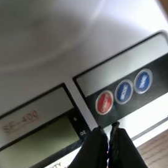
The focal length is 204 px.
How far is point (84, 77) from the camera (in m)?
0.13
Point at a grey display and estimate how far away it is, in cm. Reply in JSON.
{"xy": [33, 144], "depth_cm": 12.6}
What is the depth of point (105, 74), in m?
0.13
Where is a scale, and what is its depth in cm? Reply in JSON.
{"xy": [153, 12], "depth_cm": 13.5}
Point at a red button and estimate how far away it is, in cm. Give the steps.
Position in the image: (105, 102)
Opposite edges: (104, 91), (104, 114)
Size in pixels = 114 − 91 = 23 px
Physical size ≈ 1.5 cm
Distance = focal length × physical size ÷ size in pixels = 204 × 1.5 ÷ 23 = 13.3 cm
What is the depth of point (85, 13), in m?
0.13
